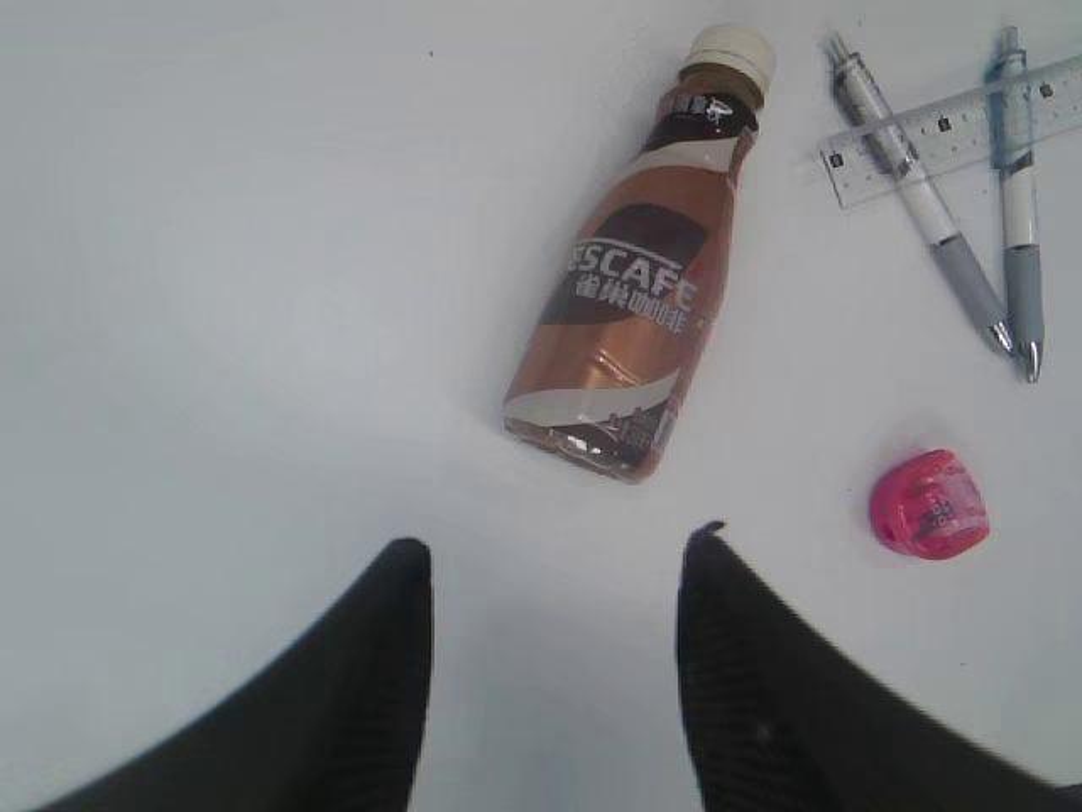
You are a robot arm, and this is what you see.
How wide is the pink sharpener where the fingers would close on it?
The true width of the pink sharpener is 0.041m.
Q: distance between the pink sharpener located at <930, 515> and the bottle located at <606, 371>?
The segment joining the pink sharpener located at <930, 515> and the bottle located at <606, 371> has a length of 0.150m.
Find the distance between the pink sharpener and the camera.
As far as I can tell, the pink sharpener is 0.320m from the camera.
